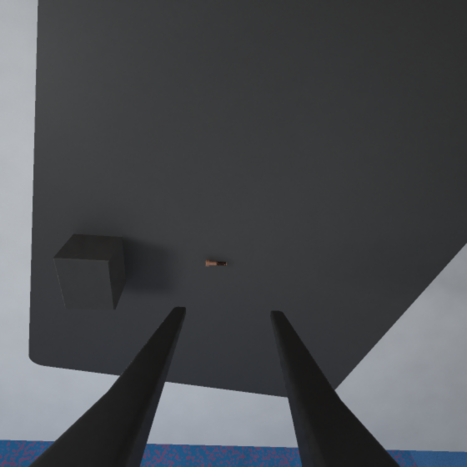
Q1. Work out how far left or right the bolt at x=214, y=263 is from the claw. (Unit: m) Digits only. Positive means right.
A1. -0.014

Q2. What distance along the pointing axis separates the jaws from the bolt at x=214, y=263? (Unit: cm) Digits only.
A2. 9.5

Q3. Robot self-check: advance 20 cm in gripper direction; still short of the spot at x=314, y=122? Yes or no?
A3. no

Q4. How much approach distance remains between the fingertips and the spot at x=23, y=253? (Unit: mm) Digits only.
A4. 85

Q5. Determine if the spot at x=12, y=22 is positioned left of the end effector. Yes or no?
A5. yes

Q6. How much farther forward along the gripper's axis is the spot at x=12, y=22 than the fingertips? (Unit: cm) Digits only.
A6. 4.9

